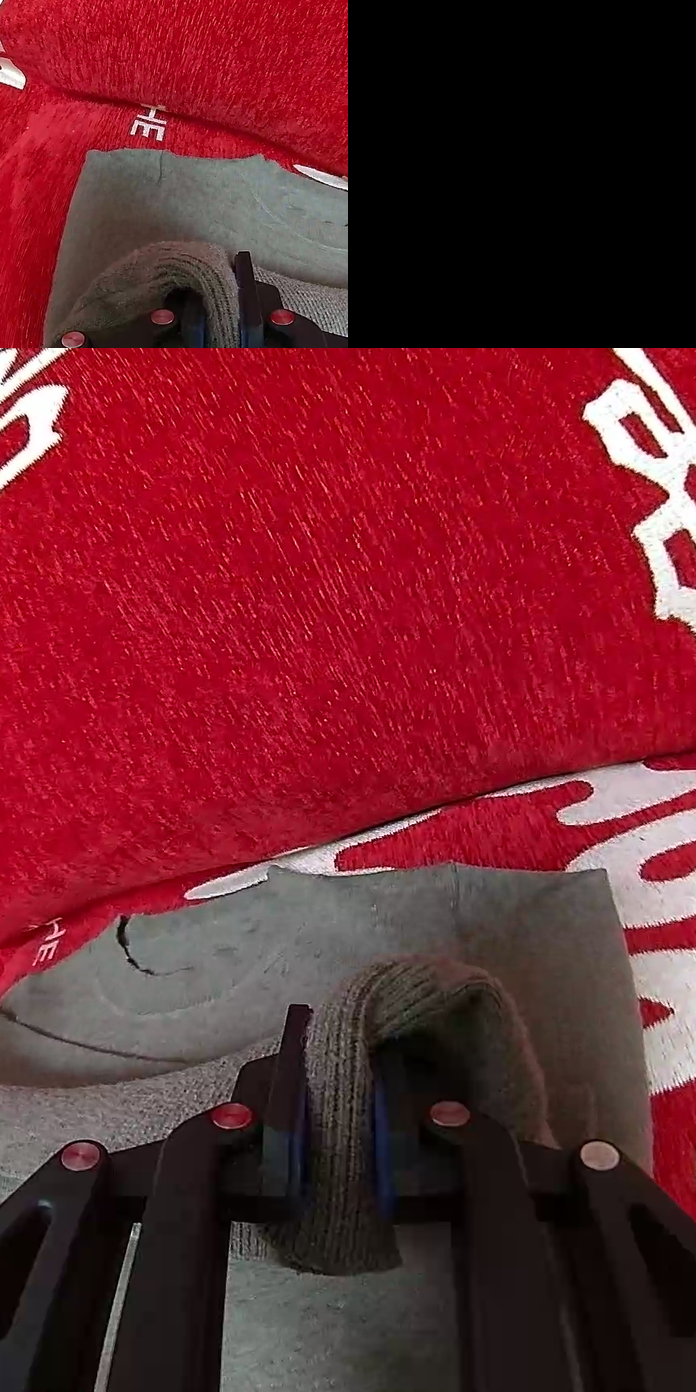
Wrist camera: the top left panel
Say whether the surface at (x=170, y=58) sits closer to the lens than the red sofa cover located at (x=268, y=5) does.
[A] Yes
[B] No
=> [B] No
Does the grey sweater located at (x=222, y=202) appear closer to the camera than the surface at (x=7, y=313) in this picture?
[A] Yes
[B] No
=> [B] No
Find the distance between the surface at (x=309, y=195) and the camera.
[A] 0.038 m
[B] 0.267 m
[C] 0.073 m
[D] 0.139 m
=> [B] 0.267 m
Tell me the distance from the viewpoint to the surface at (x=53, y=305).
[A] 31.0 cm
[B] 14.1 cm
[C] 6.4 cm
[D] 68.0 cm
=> [B] 14.1 cm
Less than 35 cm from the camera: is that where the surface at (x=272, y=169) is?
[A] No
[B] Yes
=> [B] Yes
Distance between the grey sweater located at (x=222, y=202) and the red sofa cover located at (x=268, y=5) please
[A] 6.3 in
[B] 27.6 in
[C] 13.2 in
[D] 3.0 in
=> [A] 6.3 in
